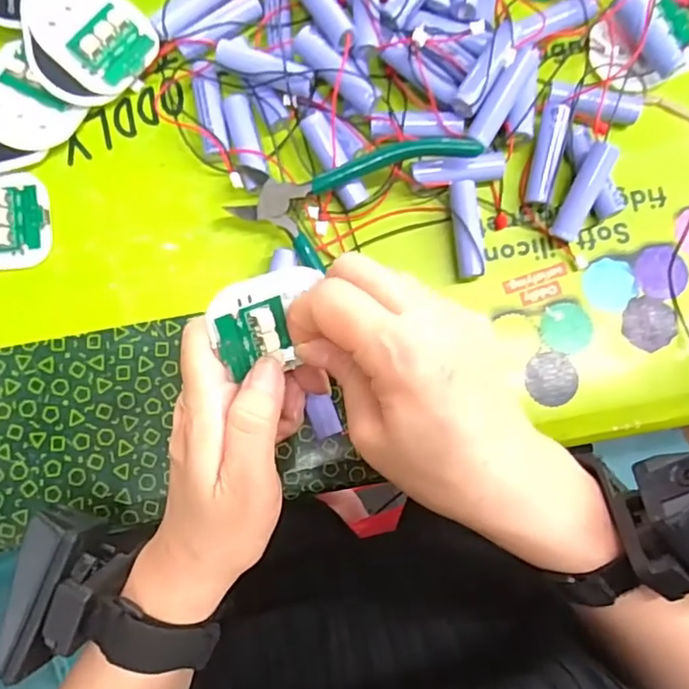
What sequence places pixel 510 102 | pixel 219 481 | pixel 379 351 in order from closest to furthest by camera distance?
pixel 379 351 < pixel 219 481 < pixel 510 102

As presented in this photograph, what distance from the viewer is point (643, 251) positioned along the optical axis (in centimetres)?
31.6

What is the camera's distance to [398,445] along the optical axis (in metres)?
0.216

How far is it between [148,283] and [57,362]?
63mm

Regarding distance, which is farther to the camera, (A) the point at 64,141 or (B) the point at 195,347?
(A) the point at 64,141

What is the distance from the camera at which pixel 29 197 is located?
318 mm

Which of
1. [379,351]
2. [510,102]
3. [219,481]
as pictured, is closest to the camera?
[379,351]

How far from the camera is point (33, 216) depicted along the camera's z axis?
316mm

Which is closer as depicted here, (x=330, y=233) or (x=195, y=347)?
(x=195, y=347)

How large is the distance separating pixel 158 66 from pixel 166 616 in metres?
0.279

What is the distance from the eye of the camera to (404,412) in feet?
0.689

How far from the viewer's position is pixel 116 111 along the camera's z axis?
1.087 feet

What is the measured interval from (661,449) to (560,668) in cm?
100.2

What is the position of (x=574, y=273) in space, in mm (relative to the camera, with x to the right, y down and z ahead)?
(124, -38, 315)

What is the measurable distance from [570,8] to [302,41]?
0.486 feet

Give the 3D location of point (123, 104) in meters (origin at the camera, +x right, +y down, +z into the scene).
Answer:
(-0.120, -0.131, 0.332)

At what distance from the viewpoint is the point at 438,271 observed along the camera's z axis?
12.45 inches

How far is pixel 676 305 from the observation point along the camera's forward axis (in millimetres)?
311

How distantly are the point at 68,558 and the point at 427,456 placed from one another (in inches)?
6.40

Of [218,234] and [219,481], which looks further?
[218,234]

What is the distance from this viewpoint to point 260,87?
31.3 centimetres

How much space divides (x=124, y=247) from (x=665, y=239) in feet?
0.959

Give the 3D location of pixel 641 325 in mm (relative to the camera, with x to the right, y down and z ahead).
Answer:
(158, -10, 310)
